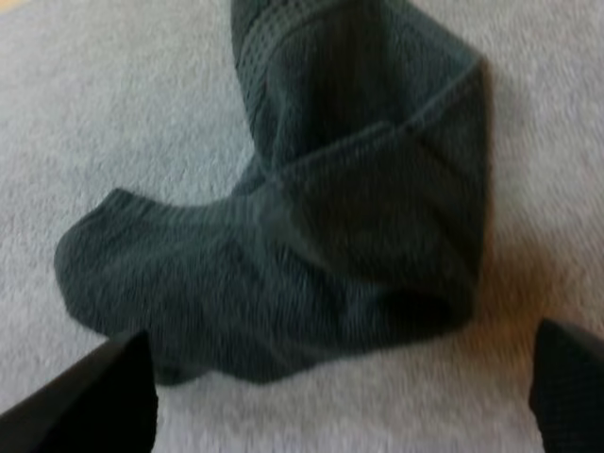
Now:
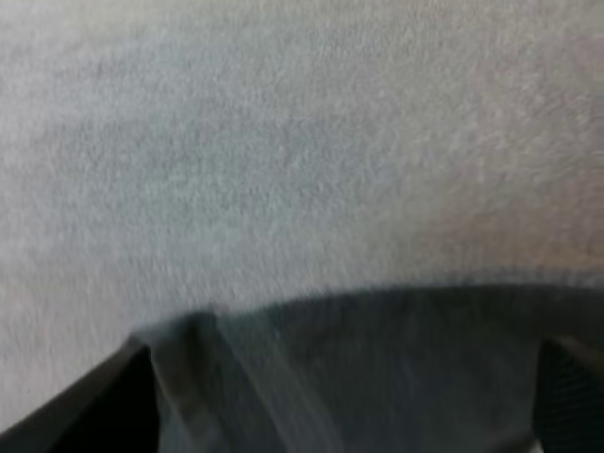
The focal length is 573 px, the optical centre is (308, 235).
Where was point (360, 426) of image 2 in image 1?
out of view
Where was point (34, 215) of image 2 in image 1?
out of view
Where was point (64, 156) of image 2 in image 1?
out of view
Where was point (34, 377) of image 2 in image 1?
out of view
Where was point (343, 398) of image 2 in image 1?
out of view
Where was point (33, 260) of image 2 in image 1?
out of view
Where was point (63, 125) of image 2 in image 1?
out of view
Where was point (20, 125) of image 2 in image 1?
out of view
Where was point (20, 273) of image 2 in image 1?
out of view
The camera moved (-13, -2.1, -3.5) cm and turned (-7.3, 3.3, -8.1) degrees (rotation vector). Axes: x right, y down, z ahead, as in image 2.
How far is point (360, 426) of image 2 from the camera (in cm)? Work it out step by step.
Match in image 1: out of view, so can't triangulate
Depth by eye ≈ 26.8 cm
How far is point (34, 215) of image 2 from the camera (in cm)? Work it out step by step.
Match in image 1: out of view, so can't triangulate
Depth by eye ≈ 40.7 cm
